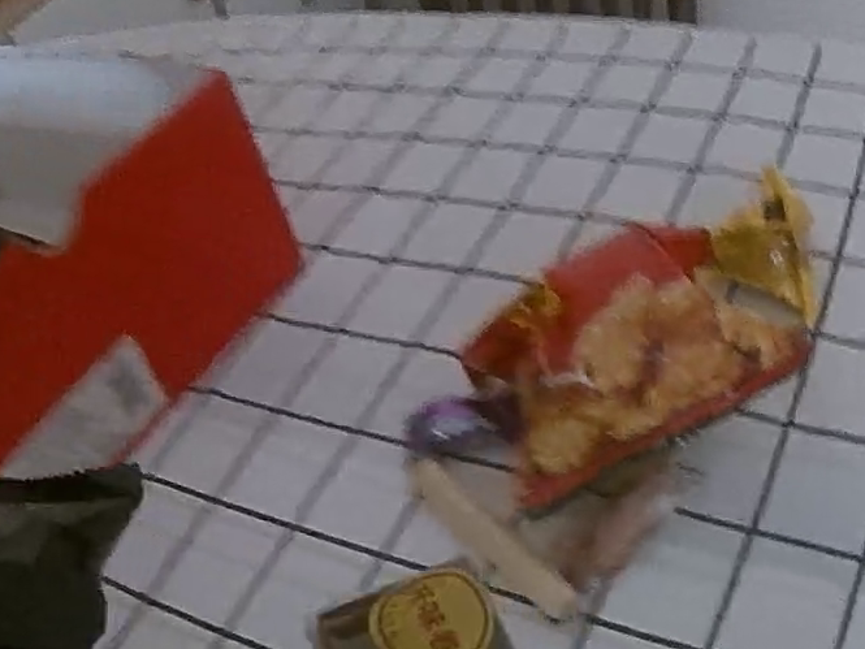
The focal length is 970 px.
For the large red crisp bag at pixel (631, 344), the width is seven centimetres.
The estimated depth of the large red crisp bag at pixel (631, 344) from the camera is twenty-eight centimetres.
